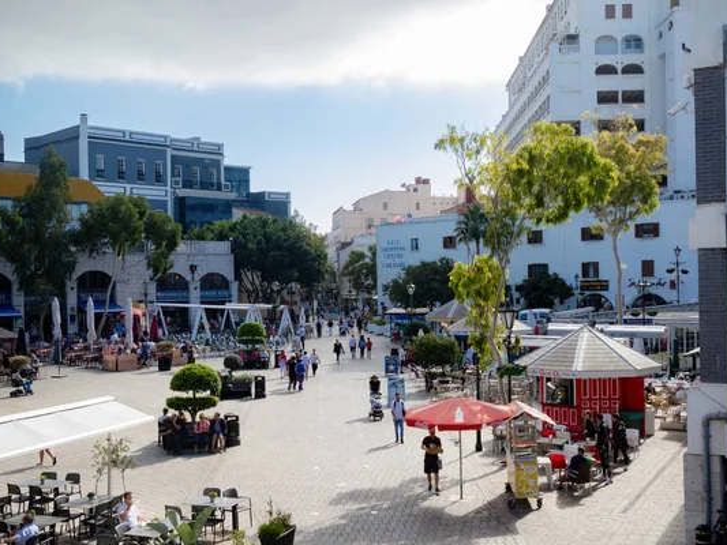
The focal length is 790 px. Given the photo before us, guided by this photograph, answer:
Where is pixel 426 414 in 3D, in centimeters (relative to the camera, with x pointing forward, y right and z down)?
(1497, 119, 270)

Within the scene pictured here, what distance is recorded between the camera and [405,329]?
143ft

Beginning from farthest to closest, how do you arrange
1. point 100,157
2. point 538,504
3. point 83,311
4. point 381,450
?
point 100,157, point 83,311, point 381,450, point 538,504

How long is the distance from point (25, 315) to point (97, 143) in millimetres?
20900

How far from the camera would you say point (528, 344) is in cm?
2825

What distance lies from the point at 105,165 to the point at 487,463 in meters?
55.0

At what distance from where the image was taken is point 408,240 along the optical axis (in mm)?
67803

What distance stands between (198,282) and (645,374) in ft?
147

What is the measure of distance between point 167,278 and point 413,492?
46245 mm

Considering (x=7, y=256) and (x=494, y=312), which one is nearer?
(x=494, y=312)

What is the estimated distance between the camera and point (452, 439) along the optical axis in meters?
20.7

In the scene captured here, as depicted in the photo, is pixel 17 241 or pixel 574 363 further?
pixel 17 241

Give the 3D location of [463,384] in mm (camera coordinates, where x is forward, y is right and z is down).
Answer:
(27382, 3454, 3903)

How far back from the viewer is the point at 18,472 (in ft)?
58.1

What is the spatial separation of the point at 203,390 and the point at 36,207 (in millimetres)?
29088

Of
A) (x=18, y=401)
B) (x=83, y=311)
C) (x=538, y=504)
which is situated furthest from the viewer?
(x=83, y=311)

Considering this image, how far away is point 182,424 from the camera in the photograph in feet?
64.3

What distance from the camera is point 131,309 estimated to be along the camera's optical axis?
39.3 meters

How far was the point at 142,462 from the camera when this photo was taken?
1842 cm

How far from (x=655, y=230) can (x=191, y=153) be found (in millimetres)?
41718

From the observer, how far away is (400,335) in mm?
49619

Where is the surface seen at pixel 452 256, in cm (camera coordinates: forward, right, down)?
(6498, 730, -129)

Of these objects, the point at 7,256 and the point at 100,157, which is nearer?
the point at 7,256
